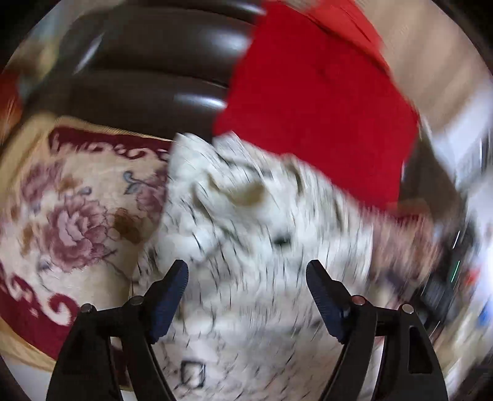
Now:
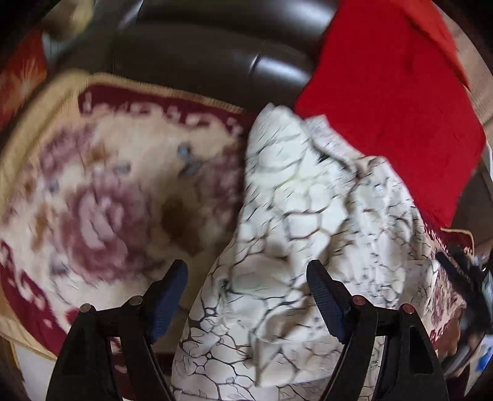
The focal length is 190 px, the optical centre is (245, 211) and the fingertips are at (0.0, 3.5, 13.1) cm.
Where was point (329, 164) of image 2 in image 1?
[235, 170]
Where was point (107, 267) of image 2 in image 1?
[79, 258]
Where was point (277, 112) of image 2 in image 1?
[187, 139]
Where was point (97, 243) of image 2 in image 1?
[71, 243]
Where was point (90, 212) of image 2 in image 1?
[65, 223]
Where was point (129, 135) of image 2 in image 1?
[89, 168]
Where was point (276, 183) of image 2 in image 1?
[188, 188]
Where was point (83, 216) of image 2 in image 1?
[60, 226]
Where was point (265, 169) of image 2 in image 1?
[180, 180]
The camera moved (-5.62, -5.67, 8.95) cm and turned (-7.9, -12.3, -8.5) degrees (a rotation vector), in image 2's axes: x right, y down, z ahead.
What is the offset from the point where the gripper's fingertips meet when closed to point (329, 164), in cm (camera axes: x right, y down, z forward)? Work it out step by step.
Same point in image 1: (235, 170)
Lens distortion: too large to triangulate
Depth ≈ 23.8 cm
Right of the camera ≈ 11.5 cm
Down from the camera ≈ -6.4 cm
From the fingertips = (right, down, depth) − fingertips = (11.5, -6.4, 23.8) − (0.0, 3.5, 13.1) = (11.5, -9.9, 10.7) cm
Between the fingers? no
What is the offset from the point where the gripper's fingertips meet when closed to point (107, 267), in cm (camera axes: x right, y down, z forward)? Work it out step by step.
Same point in image 1: (79, 258)
Lens distortion: too large to triangulate
Depth ≈ 16.4 cm
Right of the camera ≈ -15.5 cm
Down from the camera ≈ 6.3 cm
From the fingertips = (right, down, depth) − fingertips = (-15.5, 6.3, 16.4) − (0.0, 3.5, 13.1) = (-15.5, 2.8, 3.3) cm
Between the fingers? no
